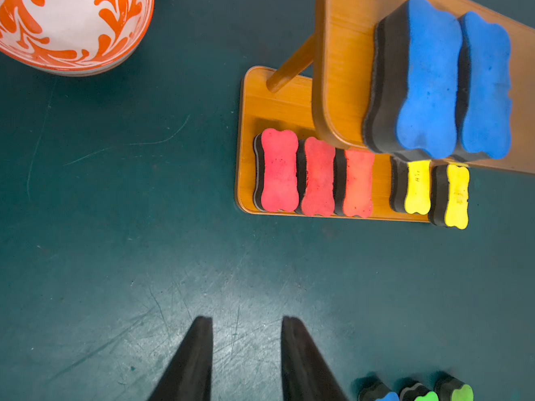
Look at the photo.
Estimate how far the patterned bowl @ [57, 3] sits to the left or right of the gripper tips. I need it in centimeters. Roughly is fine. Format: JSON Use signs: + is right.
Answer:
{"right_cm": -14}
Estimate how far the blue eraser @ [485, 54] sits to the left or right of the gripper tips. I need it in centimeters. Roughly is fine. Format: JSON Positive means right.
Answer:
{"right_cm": 12}
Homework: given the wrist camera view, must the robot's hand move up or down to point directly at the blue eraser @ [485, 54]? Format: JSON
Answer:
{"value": "up"}
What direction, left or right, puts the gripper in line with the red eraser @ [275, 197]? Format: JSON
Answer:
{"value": "right"}
